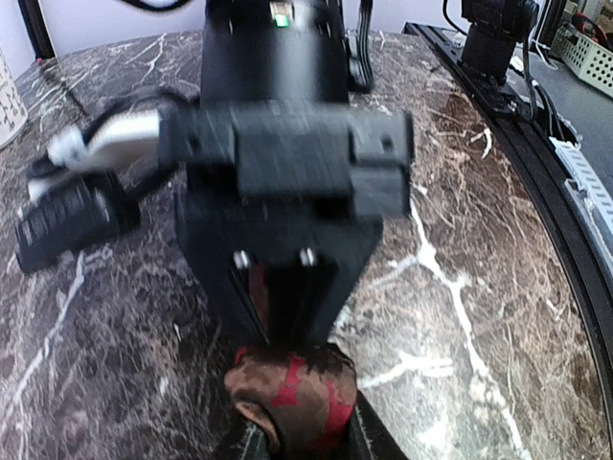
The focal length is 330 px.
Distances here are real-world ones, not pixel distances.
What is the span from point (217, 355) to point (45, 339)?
0.358 ft

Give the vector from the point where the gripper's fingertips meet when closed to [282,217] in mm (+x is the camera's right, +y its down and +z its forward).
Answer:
(-7, -58, 6)

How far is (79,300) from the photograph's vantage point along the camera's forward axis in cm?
16.4

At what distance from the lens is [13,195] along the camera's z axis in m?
0.22

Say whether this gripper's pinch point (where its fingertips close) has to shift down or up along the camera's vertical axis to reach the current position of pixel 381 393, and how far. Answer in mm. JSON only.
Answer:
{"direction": "down", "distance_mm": 23}

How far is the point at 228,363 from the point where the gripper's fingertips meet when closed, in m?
0.07

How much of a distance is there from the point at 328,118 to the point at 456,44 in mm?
478

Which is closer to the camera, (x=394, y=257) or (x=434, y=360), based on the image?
(x=434, y=360)

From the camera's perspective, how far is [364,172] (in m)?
0.08

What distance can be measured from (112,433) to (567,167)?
0.42 m

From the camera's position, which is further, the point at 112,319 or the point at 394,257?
the point at 394,257

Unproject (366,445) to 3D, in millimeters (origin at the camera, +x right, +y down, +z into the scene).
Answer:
(15, 47, 61)

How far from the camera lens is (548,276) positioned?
0.587 ft

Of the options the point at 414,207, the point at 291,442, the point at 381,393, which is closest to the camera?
the point at 291,442

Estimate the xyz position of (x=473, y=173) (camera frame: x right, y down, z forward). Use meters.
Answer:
(0.141, -0.046, 0.236)

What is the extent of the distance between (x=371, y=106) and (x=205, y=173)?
0.784 ft

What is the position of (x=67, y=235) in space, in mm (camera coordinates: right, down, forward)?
(-80, 1, 95)

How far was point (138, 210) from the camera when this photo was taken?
122 millimetres

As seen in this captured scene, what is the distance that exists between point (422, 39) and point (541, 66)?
0.807 feet

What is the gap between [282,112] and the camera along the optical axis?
7.1cm

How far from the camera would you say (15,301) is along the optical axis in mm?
159

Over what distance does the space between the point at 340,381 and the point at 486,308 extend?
137 millimetres

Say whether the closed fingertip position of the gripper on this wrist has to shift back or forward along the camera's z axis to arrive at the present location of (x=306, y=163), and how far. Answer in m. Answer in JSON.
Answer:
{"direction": "back", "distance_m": 0.018}

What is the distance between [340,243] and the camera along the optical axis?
0.339 feet

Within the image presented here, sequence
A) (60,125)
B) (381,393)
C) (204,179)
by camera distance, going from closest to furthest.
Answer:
(204,179) → (381,393) → (60,125)

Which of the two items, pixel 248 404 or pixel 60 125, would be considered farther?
pixel 60 125

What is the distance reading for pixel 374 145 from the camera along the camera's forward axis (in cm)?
7.5
